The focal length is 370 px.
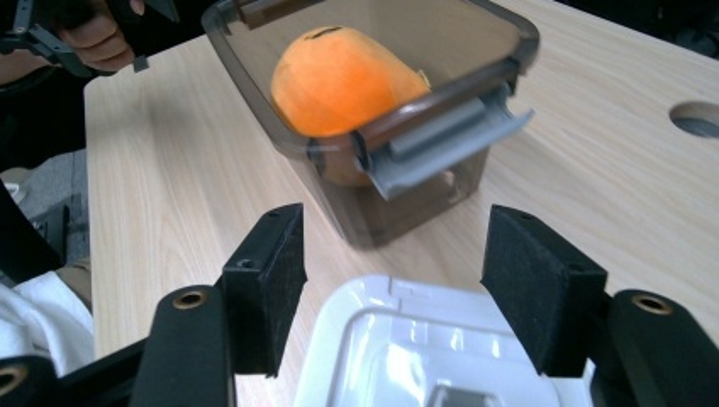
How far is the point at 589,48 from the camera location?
40.2 centimetres

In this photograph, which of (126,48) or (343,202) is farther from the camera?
(126,48)

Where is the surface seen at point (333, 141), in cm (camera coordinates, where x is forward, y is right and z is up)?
(17.8, -1.3, 3.0)

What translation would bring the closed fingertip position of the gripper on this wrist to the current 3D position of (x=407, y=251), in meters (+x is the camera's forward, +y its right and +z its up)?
(0.165, 0.028, -0.030)

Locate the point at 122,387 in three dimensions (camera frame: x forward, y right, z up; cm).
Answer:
(6.2, -4.0, -3.1)

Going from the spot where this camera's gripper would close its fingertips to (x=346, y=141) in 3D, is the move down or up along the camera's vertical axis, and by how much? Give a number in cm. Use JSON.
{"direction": "up", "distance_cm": 3.6}

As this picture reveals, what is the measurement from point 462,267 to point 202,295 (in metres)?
0.223

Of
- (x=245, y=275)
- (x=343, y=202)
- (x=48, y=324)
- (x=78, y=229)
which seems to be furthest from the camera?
(x=78, y=229)

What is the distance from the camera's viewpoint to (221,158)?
38.4 centimetres

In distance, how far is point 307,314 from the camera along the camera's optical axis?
25.9 cm

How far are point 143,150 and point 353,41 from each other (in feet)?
0.945

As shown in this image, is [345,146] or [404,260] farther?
[404,260]

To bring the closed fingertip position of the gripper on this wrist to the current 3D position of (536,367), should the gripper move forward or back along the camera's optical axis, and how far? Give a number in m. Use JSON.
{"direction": "back", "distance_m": 0.036}

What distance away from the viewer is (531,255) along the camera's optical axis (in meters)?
0.080

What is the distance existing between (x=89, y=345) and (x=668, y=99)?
1.948 ft

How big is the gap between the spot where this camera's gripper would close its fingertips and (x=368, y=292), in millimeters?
113

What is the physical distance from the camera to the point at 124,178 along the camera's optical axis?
0.389 m

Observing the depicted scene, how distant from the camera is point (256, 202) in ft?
1.101

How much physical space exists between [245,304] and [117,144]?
455 mm

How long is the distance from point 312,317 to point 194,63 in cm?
44.1

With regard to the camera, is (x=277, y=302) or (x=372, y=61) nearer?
(x=277, y=302)

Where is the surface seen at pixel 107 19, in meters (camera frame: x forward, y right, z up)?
(0.343, -0.236, 0.172)

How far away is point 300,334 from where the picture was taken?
0.251 m

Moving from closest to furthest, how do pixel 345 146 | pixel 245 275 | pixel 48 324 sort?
pixel 245 275 < pixel 345 146 < pixel 48 324

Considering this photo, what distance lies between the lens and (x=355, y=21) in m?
0.369

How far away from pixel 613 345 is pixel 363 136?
0.134 meters

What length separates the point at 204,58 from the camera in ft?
1.748
